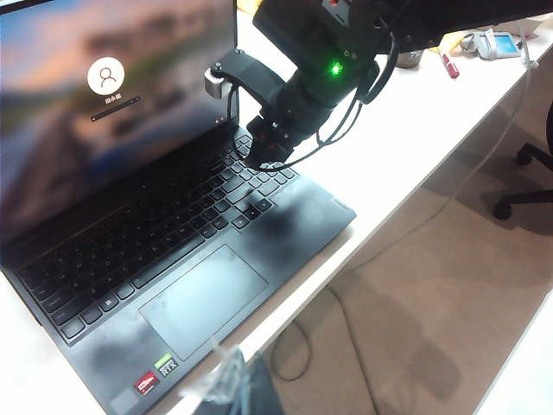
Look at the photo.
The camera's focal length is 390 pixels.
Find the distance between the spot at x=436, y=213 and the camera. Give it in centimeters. about 159.7 cm
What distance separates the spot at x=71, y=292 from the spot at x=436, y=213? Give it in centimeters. about 145.2 cm
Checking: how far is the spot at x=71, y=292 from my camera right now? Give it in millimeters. about 418 mm
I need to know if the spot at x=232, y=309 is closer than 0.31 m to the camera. no
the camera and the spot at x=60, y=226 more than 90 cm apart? no
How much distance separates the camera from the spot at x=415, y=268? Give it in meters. about 1.421 m
